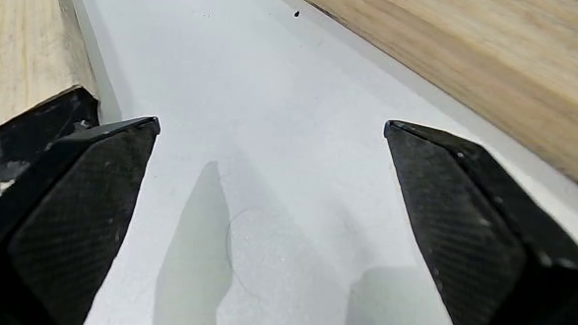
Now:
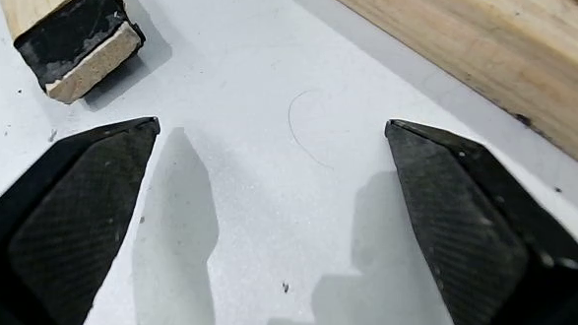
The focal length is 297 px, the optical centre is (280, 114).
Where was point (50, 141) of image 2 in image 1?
hidden
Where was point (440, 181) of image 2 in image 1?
on the gripper
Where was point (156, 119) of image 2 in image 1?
on the gripper
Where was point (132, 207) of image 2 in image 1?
on the gripper
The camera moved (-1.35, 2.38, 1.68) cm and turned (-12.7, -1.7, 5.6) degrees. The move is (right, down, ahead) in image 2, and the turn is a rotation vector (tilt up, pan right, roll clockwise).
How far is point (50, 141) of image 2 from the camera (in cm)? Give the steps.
Match in image 1: hidden, so can't triangulate
Depth ~ 12.3 cm
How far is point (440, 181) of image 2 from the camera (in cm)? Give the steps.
Match in image 1: it moves with the camera, so can't triangulate
Depth ~ 7.0 cm
